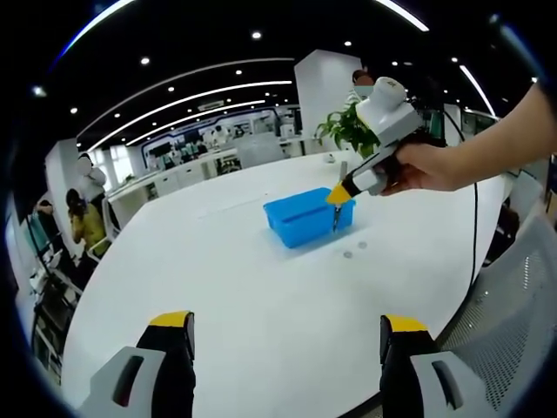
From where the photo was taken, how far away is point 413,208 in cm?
40.4

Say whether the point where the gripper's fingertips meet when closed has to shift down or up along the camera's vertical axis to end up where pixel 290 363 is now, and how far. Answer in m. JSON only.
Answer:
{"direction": "down", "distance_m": 0.094}

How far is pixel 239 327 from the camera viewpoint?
0.209 meters

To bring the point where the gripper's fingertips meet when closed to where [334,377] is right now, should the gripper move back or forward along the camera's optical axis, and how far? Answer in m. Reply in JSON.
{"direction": "forward", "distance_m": 0.022}

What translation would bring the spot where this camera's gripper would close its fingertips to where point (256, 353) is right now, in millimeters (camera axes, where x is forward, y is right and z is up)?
(60, -41, -91)

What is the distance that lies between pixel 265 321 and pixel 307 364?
0.265 feet

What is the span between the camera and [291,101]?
4.561 m

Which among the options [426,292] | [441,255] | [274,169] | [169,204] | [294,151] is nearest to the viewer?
[426,292]

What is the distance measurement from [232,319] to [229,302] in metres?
0.031

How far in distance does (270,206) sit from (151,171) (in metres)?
5.471

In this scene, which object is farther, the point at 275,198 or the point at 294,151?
the point at 294,151

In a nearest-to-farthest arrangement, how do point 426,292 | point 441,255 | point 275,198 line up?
1. point 426,292
2. point 441,255
3. point 275,198

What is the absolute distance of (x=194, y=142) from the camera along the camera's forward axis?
14.253ft

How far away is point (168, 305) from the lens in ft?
0.801

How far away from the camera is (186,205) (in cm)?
66.5

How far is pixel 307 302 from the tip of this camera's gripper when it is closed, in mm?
129

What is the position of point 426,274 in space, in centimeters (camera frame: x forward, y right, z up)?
(22.6, 22.1, -7.9)

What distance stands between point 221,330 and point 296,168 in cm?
81.1

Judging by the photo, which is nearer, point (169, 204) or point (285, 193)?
point (285, 193)

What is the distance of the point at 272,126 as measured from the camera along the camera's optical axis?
4.806 m

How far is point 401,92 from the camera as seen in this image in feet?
0.446

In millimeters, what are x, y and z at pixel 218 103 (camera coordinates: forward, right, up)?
(4061, -1989, 3469)

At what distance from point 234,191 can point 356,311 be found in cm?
64.2

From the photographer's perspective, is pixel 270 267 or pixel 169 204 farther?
pixel 169 204

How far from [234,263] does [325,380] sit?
0.252 meters

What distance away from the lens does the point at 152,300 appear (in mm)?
254

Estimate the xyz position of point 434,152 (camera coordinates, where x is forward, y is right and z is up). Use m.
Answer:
(0.147, 0.167, 0.083)
